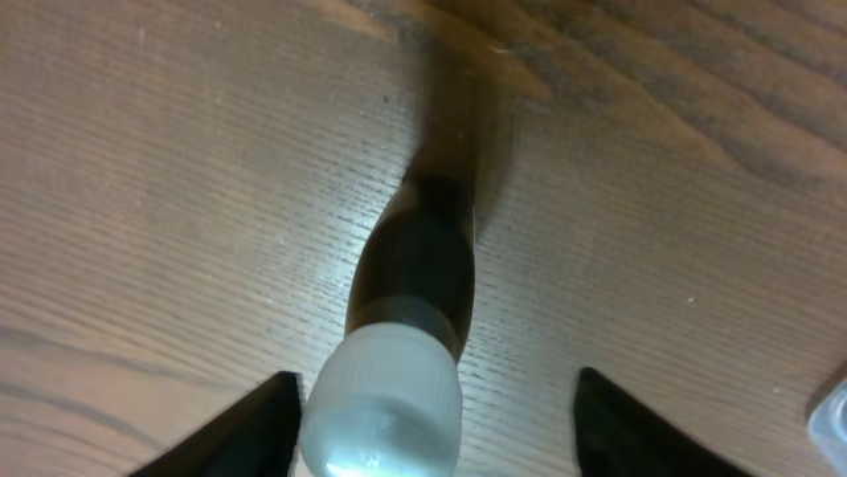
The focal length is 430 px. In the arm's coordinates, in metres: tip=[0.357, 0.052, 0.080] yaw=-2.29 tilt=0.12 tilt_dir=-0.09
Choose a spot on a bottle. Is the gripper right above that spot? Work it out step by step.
Bottle: pixel (380, 429)
Where the gripper would land: (422, 392)
Offset right in the picture ≈ -0.006 m
Offset up in the picture ≈ 0.010 m (measured parallel to the ground, though from here the point appears below the landing spot)
Picture right, in the arm's axes = (cos(yaw), sin(yaw)) = (cos(-2.29), sin(-2.29)) = (-0.659, -0.752)
Picture up, in the arm's axes = (-sin(yaw), cos(yaw)) = (0.752, -0.659)
Move = offset right · picture right + offset up · picture up = -0.006 · (-0.659, -0.752) + 0.010 · (0.752, -0.659) = (0.011, -0.002) m
New position = tip + move = (0.357, 0.052) + (0.011, -0.002) = (0.368, 0.050) m
Length of the move = √(0.011² + (-0.002)²) = 0.011 m
Lined up (within 0.02 m)? 0.011 < 0.02, so yes
